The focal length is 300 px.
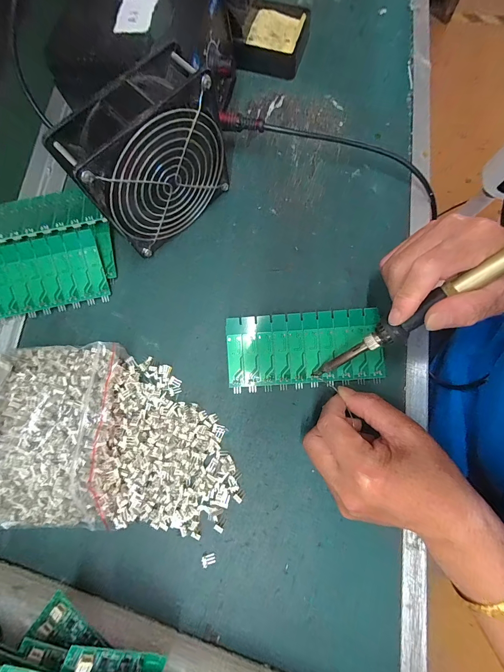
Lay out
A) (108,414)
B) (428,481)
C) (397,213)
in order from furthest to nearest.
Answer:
1. (397,213)
2. (108,414)
3. (428,481)

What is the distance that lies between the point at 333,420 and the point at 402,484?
0.180ft

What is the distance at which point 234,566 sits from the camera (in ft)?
0.803

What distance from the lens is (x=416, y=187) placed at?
1.005ft

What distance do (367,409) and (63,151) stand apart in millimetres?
279

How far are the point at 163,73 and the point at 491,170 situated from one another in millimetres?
686

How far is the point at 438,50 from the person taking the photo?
3.986 feet

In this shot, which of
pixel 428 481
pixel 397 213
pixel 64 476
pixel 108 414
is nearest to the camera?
pixel 428 481

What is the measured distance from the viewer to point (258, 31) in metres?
0.332

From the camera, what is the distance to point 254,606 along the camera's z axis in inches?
9.38

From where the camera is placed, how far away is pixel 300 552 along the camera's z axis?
9.65 inches

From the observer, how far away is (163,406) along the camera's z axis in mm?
269

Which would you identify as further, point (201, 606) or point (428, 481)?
point (201, 606)

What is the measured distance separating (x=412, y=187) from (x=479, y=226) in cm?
14.6

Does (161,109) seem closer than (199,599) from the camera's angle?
Yes

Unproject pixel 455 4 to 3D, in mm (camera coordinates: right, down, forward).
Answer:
(832, -1352, 1227)

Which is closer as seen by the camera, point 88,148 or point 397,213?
point 88,148

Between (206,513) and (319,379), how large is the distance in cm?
14.8

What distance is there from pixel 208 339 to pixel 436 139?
143.4 cm

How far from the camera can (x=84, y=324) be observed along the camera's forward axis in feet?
0.961

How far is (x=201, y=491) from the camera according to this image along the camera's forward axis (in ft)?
0.823

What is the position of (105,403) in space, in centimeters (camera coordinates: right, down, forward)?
(-12.7, 5.9, 26.2)

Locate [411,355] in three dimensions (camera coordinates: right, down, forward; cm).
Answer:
(14.7, 1.8, 27.7)
